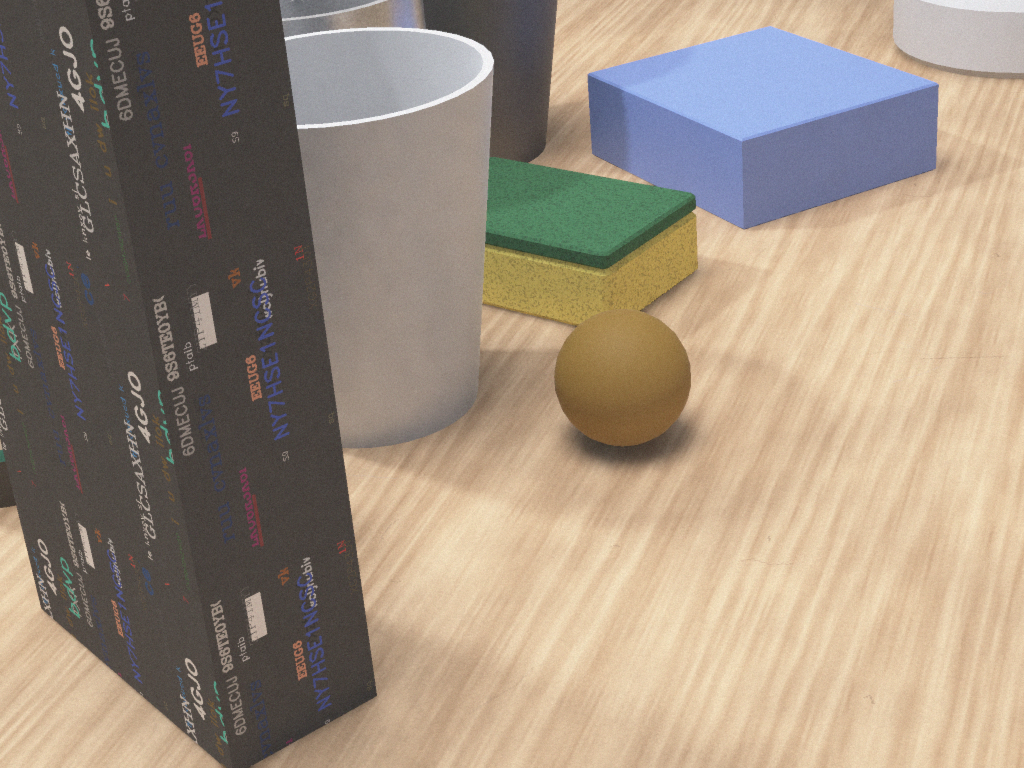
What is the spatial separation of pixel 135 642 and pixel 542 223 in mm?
235

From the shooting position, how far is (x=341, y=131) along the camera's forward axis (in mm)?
474

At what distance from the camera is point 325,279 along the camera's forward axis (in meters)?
0.500

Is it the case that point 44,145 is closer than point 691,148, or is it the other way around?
point 44,145

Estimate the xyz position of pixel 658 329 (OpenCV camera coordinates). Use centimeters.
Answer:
(4.2, -1.6, 50.7)

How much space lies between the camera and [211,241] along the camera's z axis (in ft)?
1.160

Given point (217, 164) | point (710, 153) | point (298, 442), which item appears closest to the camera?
point (217, 164)

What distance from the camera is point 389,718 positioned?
418mm

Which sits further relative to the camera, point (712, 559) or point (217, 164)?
point (712, 559)

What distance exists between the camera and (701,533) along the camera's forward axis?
1.567 feet

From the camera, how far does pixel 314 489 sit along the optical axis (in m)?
0.391

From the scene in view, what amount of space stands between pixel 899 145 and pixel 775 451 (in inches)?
8.40

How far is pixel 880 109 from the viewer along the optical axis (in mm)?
669

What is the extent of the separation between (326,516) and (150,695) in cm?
7.1

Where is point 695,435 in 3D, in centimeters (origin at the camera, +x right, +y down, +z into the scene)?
(5.4, 1.5, 52.5)

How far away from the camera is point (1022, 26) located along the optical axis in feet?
2.519

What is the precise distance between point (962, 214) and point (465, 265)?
0.226 meters
